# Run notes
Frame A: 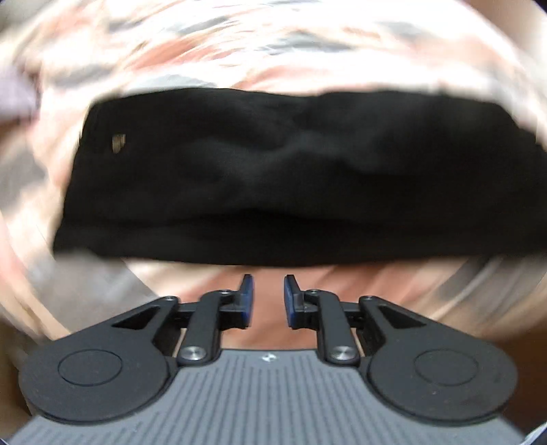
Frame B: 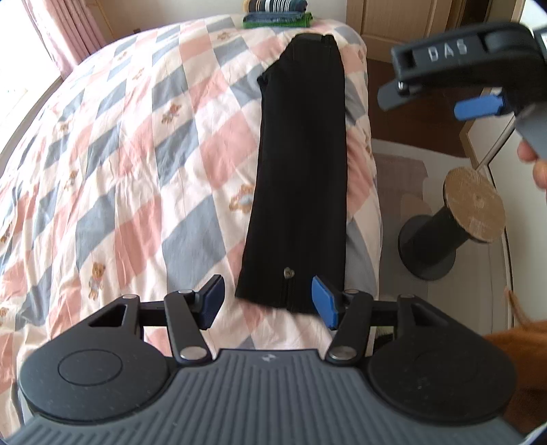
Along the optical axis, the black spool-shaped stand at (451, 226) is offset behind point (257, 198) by 186 millimetres.
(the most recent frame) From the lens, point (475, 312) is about 777 millimetres away.
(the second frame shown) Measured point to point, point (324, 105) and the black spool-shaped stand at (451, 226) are 513 millimetres apart.
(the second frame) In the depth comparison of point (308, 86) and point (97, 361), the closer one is point (97, 361).
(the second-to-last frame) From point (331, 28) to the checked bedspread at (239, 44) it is 191 millimetres.
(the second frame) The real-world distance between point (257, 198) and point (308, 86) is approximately 341 millimetres.
